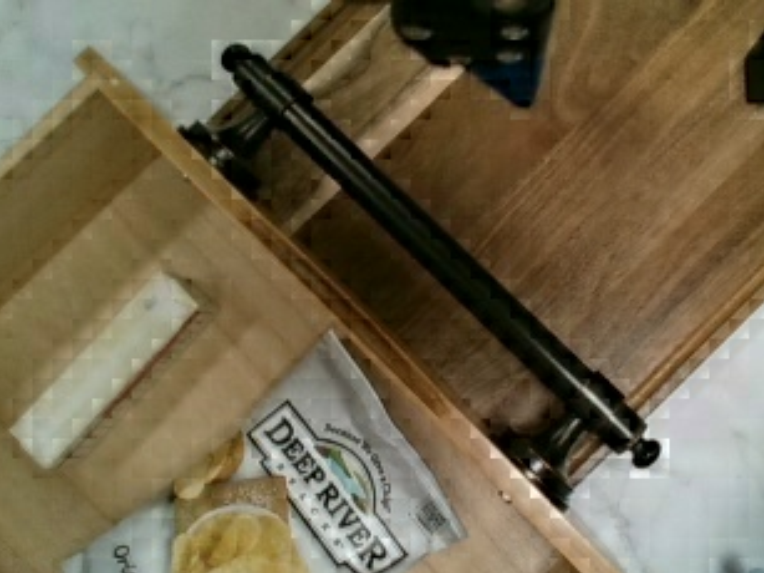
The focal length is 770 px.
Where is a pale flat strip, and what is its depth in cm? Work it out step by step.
Location: (103, 362)
Endpoints: (27, 451), (180, 288)
Apparent size = sqrt((180 - 27)**2 + (451 - 288)**2) = 224 px
True size ~ 11.3 cm
Distance from the camera = focal length * true size / apparent size = 770 * 11.3 / 224 = 38.8 cm
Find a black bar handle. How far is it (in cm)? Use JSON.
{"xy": [439, 250], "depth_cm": 38.3}
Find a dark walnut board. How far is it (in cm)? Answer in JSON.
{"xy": [648, 213], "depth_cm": 45.3}
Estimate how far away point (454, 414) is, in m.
0.345
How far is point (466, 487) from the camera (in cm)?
41.9
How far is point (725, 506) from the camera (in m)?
0.442
